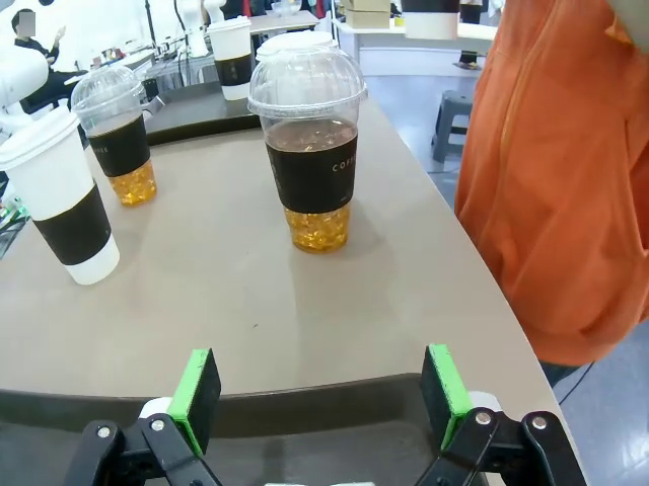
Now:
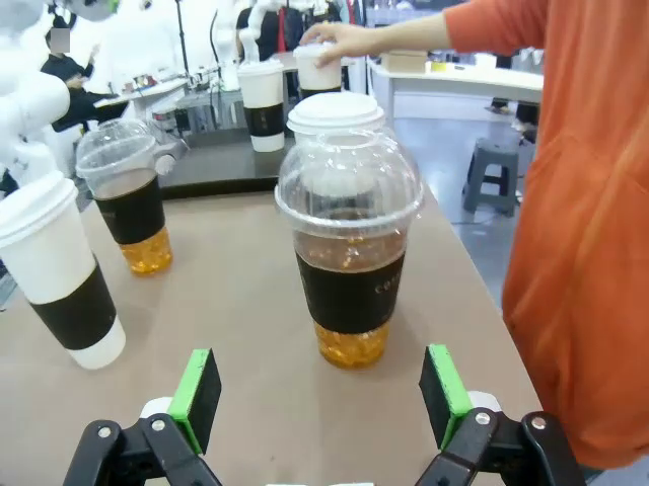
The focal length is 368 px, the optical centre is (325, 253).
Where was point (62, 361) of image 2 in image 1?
[61, 284]
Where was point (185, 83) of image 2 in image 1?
[152, 53]
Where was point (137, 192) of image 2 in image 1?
[126, 128]
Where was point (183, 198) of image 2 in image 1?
[162, 143]
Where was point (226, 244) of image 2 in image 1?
[205, 174]
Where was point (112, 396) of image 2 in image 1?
[109, 303]
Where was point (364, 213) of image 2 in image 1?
[319, 100]
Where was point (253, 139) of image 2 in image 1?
[223, 89]
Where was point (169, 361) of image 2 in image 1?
[160, 267]
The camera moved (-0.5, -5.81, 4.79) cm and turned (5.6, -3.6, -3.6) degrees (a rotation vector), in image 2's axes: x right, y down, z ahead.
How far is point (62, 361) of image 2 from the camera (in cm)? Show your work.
In image 1: (61, 284)
Lens distortion: too large to triangulate
Depth by eye: about 29.1 cm
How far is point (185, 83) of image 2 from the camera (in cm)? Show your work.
In image 1: (152, 53)
Lens distortion: too large to triangulate
Depth by eye: about 222.8 cm
